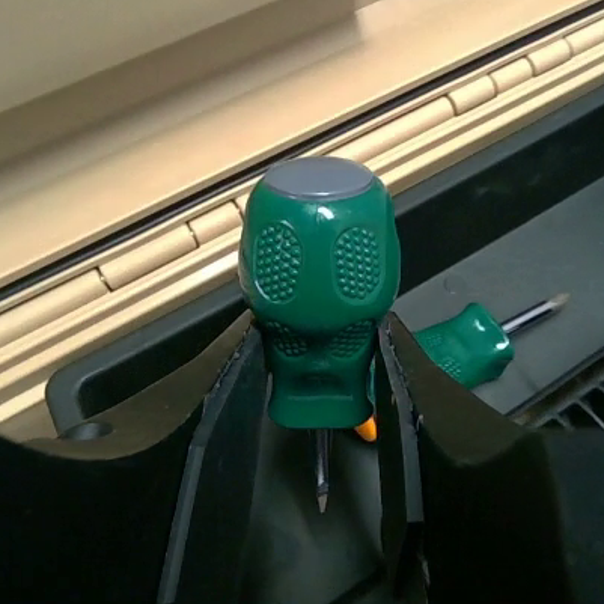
**After an up-down flip of the picture, where would the lid at 86,56 sit relative to the stubby green-handled screwdriver at 318,244: left or right?**
left

**Scanning the photo from the right edge inward, does the stubby green-handled screwdriver at 318,244 show up earlier than the lid at 86,56?**
yes

